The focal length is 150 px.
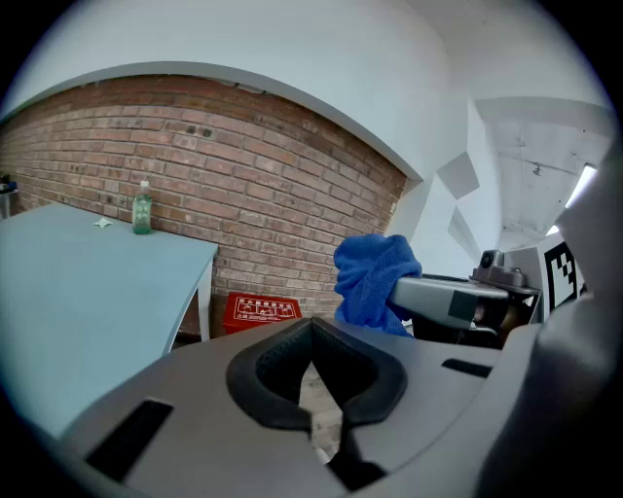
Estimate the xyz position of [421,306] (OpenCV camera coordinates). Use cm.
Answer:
(8.2, 4.4, 9.0)

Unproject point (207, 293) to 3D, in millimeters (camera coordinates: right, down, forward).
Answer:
(-486, 213, 590)

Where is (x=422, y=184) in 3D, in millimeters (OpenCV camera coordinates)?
(713, -410, 771)

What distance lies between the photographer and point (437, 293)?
0.08 m

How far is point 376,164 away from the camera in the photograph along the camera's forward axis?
0.77 m

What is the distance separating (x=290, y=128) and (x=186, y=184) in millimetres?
510

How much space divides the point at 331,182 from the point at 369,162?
281 mm

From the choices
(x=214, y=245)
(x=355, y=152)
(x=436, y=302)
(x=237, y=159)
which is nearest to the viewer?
(x=436, y=302)

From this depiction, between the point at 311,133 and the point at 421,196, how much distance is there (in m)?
0.75

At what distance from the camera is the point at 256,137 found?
517mm

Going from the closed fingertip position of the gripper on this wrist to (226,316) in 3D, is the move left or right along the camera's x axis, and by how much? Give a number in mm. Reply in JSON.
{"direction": "left", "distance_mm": 358}

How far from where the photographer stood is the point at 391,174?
0.83 metres

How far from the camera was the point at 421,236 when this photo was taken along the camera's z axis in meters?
0.82

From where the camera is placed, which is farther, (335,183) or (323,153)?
(335,183)

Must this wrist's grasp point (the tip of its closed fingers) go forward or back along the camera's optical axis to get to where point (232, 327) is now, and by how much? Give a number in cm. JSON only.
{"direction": "forward", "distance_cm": 39.8}

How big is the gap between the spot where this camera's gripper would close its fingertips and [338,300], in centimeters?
98.8

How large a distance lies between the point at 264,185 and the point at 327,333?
650 mm

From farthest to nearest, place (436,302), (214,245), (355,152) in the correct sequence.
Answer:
1. (355,152)
2. (214,245)
3. (436,302)

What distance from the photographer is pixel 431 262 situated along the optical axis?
37.73 inches

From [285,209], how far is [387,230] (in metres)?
0.72

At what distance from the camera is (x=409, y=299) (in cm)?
9.7

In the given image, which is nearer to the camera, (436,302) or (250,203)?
(436,302)

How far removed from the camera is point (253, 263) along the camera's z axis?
0.70 meters

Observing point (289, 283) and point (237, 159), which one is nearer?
point (237, 159)

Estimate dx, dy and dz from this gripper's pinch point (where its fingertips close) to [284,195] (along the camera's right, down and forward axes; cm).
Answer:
(-13.3, -29.8, 53.8)

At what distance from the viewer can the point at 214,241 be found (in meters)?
0.60

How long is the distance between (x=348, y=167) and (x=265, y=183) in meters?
0.44
